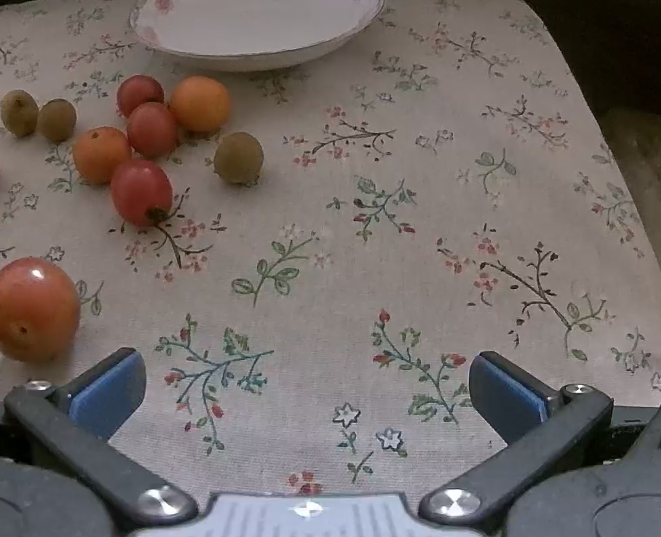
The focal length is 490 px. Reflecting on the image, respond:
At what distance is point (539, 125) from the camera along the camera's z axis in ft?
0.91

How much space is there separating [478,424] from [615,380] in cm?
6.5

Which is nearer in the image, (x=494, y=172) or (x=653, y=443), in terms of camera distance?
(x=653, y=443)

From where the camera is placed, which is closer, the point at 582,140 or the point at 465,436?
the point at 465,436

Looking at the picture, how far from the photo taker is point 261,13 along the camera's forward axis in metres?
0.35

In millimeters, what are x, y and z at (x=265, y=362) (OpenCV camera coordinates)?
(-25, 36, 190)

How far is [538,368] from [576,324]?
2.9cm

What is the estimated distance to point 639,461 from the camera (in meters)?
0.06

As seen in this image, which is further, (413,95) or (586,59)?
(586,59)

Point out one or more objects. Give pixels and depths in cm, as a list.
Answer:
- tabletop (470, 175): 24.9 cm

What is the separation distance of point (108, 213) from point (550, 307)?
0.703 feet

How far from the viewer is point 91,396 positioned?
93 mm

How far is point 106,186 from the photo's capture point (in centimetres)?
24.5

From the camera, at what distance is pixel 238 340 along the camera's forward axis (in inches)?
7.69

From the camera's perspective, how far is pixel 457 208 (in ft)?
0.78

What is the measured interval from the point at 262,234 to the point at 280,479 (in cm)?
11.1

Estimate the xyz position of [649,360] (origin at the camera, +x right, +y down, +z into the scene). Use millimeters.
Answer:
(141, 43, 185)

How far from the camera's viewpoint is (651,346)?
0.622 feet
